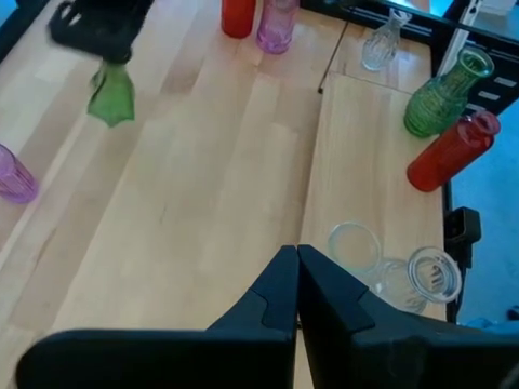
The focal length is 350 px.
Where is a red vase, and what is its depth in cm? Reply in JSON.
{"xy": [242, 25], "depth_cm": 62.5}
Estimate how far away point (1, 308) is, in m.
0.396
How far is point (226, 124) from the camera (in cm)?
55.7
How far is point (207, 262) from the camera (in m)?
0.459
